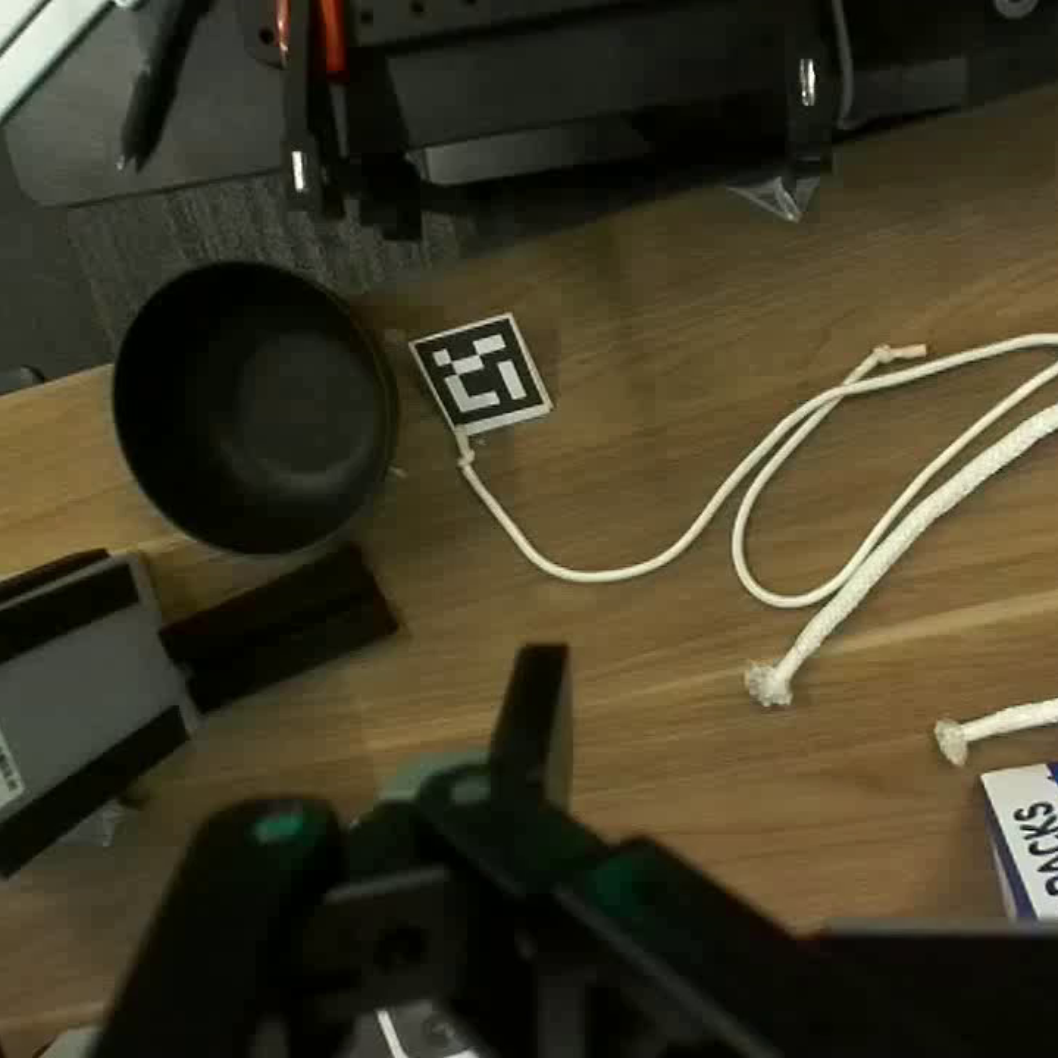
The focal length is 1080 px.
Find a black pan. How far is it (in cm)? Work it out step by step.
Location: (253, 387)
Opposite edges: (254, 265), (254, 553)
Size in pixels = 553 − 265 = 288 px
Real size ≈ 17.2 cm
Depth = focal length × real size ÷ size in pixels = 1080 × 17.2 ÷ 288 = 64.5 cm
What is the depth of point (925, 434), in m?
0.641
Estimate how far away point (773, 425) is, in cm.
65.1
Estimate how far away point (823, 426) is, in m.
0.648
